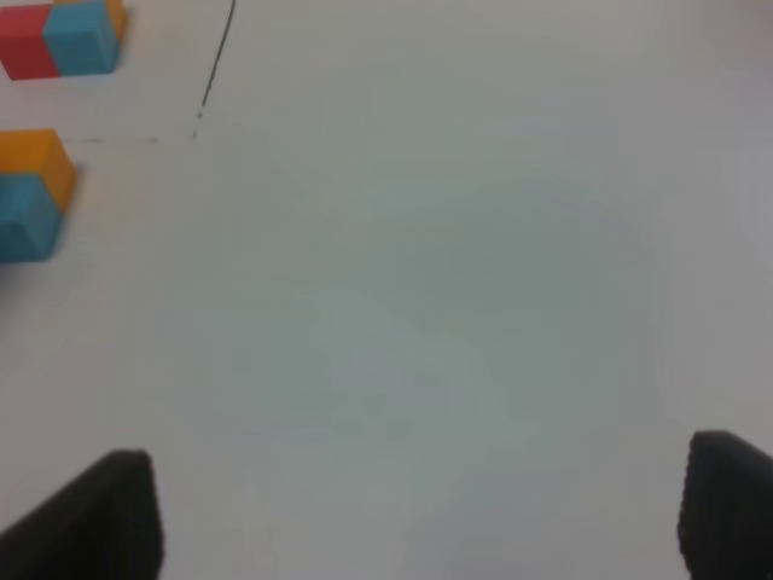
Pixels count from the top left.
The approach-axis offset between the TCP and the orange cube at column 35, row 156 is 32.7 centimeters.
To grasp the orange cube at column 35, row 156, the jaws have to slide left.
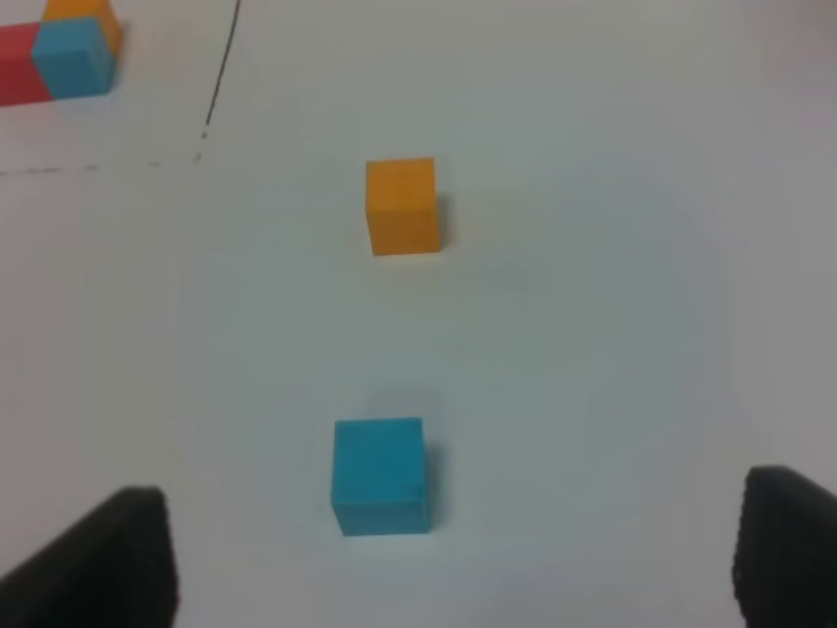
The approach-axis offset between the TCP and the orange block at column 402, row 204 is 29.9 centimeters.
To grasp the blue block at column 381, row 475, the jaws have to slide left.
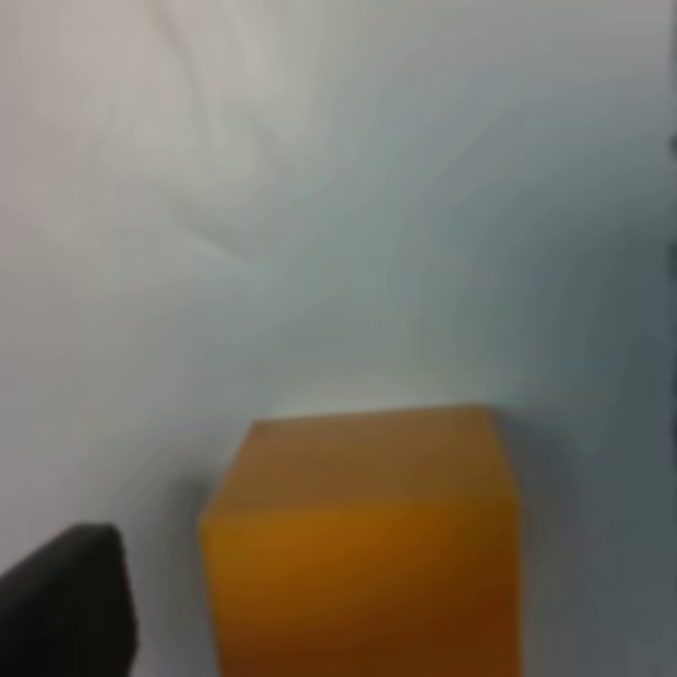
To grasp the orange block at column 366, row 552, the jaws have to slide left.
